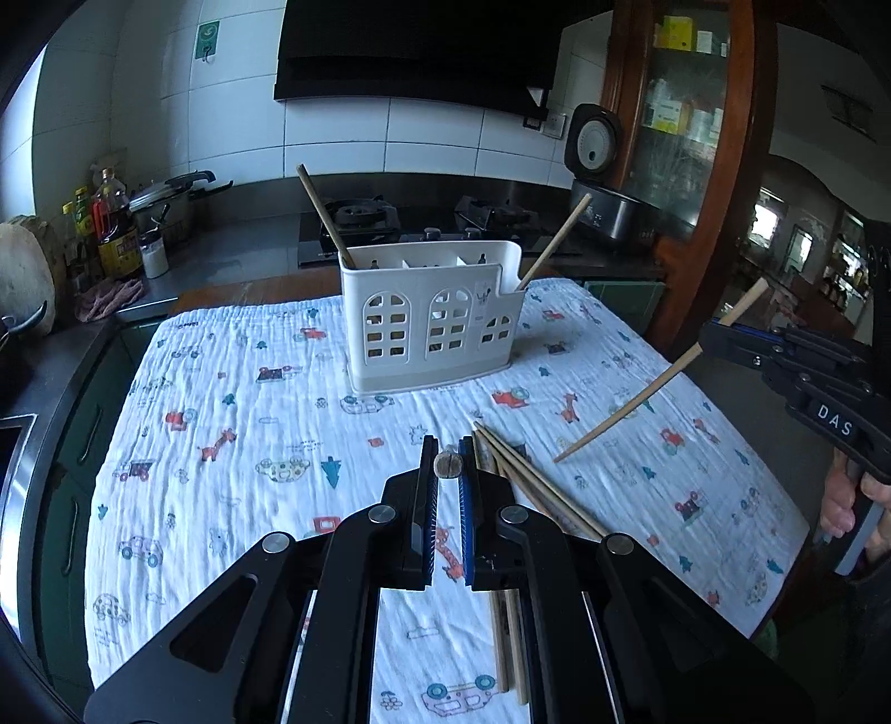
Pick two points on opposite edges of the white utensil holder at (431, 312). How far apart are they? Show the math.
Actual size ≈ 15.5 cm
Opposite edges: (429, 242), (441, 384)
Size in pixels = √((441 − 429)² + (384 − 242)²) = 143 px
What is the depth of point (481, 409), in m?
0.360
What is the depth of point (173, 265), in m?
0.604
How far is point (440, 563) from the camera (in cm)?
22.4
